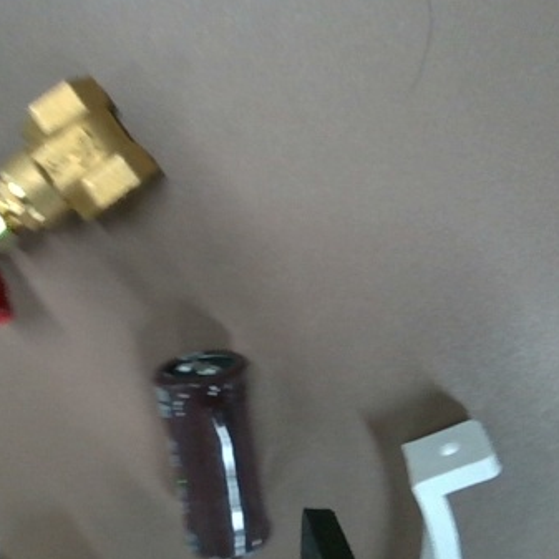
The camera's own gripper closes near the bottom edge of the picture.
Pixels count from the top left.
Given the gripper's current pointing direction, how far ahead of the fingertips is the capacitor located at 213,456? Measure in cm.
3.3
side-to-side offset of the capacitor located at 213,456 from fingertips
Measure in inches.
0.7 to the right
